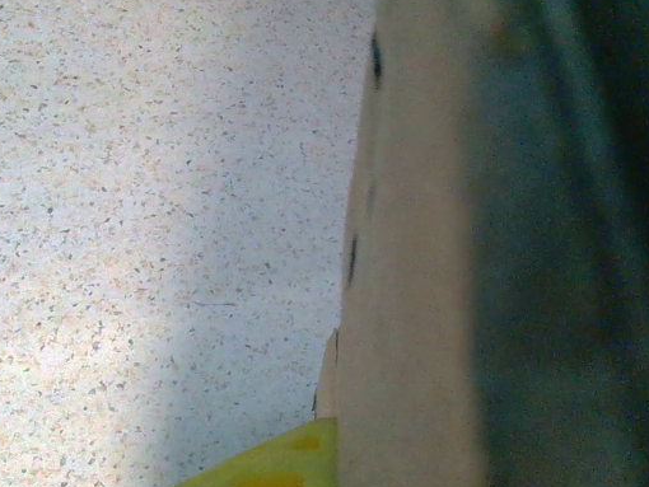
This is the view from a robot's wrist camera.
The surface at (244,364) appears at a camera distance of 12.3 inches.
Looking through the camera, the surface at (222,285) is about 12.9 inches away.
Between the surface at (52,435) and the surface at (154,195), the one closer to the camera is the surface at (52,435).
The actual distance between the surface at (18,462) and the surface at (284,144) is close to 10.3 inches.
